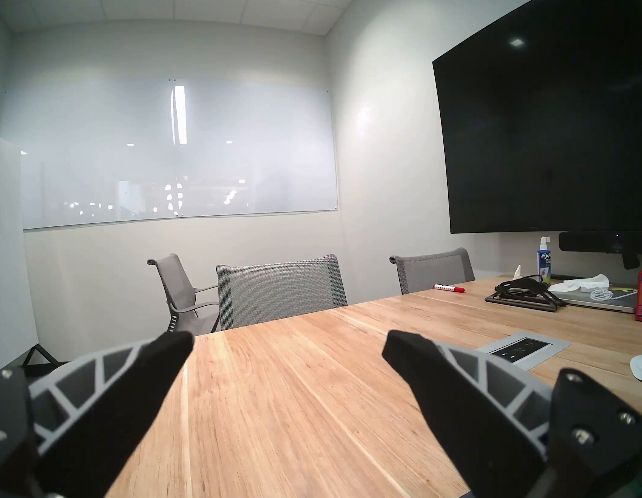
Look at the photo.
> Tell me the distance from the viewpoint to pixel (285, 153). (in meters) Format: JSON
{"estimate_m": 2.76}
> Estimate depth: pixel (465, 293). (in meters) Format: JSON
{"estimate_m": 1.08}
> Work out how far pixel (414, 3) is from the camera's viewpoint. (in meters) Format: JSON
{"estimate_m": 1.76}
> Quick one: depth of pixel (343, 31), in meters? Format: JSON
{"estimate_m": 2.57}
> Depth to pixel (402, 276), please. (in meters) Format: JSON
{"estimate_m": 1.24}
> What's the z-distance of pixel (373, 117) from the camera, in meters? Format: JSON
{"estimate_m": 2.34}
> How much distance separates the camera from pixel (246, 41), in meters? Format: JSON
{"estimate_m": 2.59}
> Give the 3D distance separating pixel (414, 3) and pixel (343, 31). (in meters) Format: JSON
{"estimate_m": 0.99}
